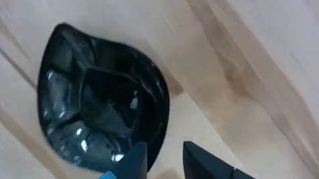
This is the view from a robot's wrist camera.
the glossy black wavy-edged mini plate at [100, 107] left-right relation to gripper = Left
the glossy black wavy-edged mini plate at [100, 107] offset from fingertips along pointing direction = 51 mm
